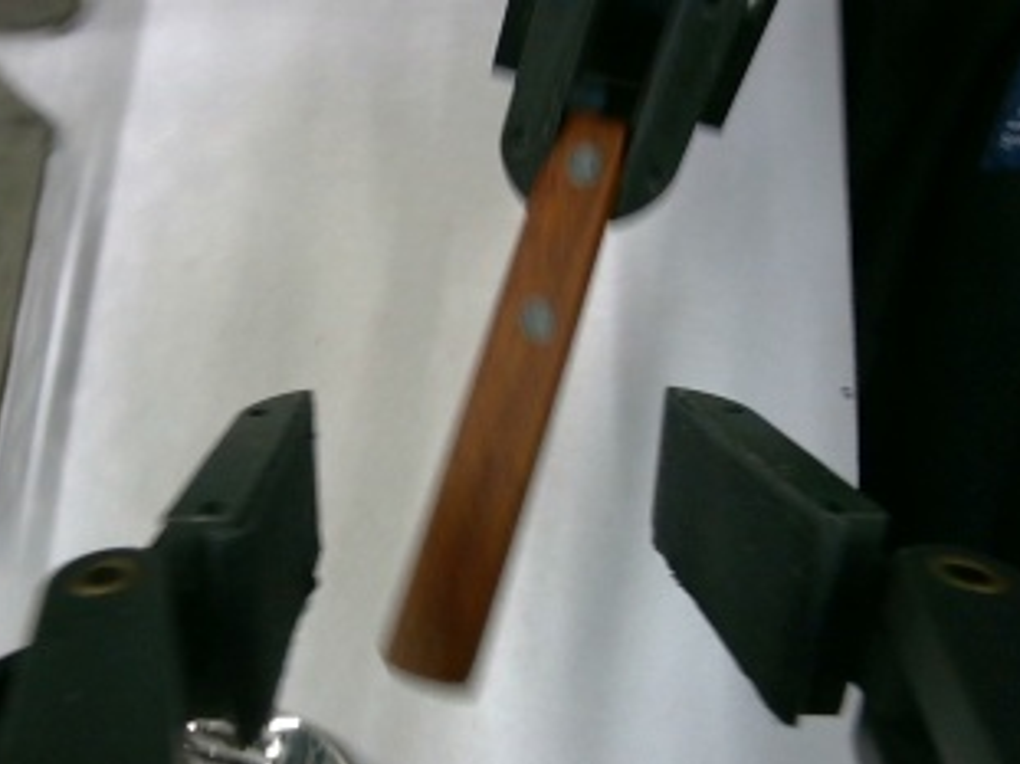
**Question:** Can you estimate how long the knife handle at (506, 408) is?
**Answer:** 9.2 cm

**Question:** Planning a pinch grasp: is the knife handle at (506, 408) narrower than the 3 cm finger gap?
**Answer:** yes

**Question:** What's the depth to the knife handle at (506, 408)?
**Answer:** 11.3 cm

